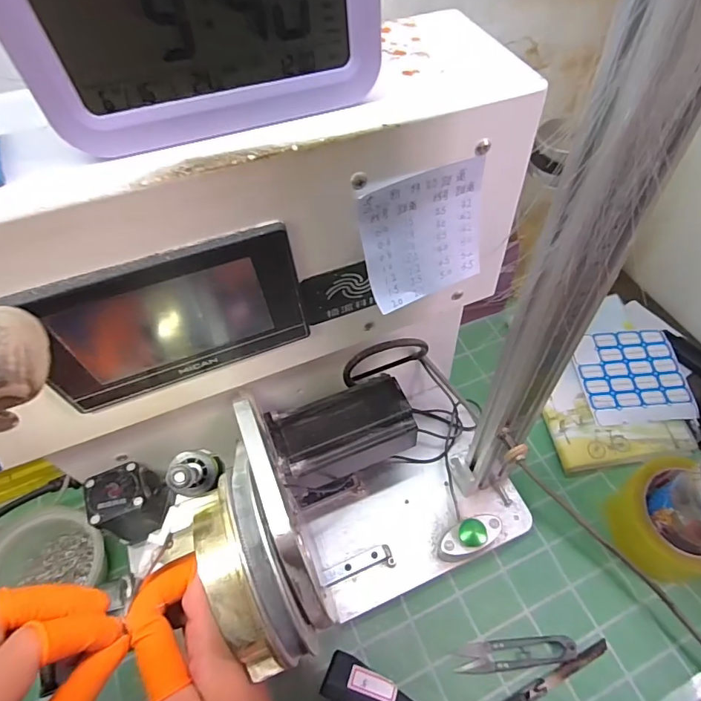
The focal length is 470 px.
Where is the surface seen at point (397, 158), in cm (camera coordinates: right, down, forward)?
(2.4, -9.2, 23.3)

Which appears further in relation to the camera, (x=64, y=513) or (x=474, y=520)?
(x=64, y=513)

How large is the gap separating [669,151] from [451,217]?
119 mm

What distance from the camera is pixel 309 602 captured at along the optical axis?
25.6 centimetres

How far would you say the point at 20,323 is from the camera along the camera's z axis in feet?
0.392

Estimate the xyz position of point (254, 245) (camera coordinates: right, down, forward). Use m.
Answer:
(-0.045, -0.049, 0.233)

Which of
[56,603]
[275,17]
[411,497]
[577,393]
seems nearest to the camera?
[275,17]

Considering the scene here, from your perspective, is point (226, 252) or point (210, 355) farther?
point (210, 355)

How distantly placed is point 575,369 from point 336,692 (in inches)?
15.42

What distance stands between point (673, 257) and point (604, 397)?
200 mm

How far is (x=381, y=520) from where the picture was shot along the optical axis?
1.404 feet

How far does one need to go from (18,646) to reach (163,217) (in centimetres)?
21.5

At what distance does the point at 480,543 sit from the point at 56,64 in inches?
15.60

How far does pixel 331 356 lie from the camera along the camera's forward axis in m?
0.407

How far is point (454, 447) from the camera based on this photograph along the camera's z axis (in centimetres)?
45.5

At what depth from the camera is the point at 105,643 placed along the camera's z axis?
0.257 metres

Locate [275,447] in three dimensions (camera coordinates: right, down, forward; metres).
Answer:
(-0.056, 0.076, 0.365)

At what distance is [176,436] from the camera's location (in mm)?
401

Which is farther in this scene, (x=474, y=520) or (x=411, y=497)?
(x=411, y=497)

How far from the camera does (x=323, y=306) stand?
0.946 feet

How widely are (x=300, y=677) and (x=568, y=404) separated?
36.8 cm

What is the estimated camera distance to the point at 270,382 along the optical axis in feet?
1.315

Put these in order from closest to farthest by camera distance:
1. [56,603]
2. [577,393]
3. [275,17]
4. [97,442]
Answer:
1. [275,17]
2. [56,603]
3. [97,442]
4. [577,393]
